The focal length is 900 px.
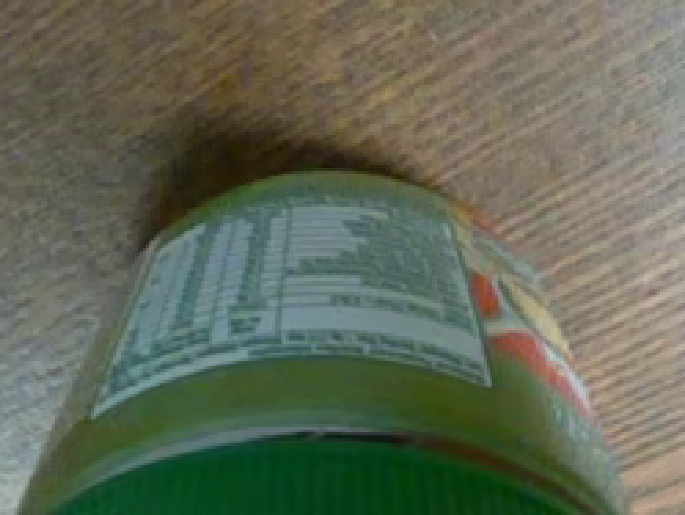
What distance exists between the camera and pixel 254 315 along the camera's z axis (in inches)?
3.58

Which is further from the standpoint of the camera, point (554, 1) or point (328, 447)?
point (554, 1)

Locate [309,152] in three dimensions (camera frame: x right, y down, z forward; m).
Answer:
(-0.005, -0.014, 0.124)

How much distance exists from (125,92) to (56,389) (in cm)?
5.2

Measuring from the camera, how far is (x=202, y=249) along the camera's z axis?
106mm

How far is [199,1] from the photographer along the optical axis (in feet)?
0.377

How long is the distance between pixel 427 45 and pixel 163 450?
0.065m

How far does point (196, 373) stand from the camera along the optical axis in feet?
0.278

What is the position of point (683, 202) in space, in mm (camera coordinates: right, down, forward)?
(47, -7, 127)

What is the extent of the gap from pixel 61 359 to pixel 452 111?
71 mm

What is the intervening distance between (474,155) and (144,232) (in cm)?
4.8

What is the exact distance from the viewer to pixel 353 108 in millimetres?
121

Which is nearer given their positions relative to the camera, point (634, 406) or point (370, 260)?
point (370, 260)

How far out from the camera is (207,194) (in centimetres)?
12.6

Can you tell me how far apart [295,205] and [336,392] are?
3.6cm

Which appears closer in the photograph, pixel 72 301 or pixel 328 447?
pixel 328 447

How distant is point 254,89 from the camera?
120mm

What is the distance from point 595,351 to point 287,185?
0.056 meters

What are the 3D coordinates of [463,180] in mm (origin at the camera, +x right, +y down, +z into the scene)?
(16, -11, 126)

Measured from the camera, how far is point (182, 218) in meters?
0.124

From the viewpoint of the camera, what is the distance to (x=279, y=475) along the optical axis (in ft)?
0.236

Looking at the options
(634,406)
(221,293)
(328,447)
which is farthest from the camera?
(634,406)

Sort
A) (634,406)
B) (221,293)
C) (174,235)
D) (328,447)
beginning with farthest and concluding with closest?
(634,406) → (174,235) → (221,293) → (328,447)
